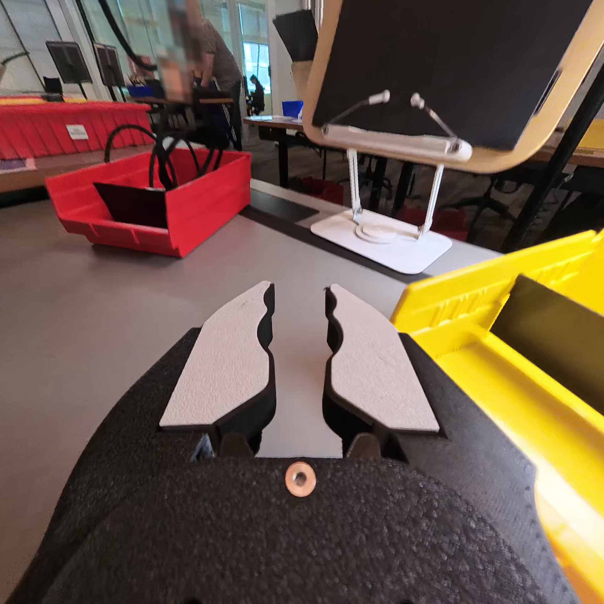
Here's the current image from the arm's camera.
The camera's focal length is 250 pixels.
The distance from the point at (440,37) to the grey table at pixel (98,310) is 52.3 centimeters.
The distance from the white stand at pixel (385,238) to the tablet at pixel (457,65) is 22.7 centimeters.
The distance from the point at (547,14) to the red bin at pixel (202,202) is 44.8 centimeters.
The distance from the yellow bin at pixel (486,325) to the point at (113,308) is 43.5 centimeters.
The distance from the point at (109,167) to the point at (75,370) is 39.4 centimeters.
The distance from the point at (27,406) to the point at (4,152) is 79.6 centimeters.
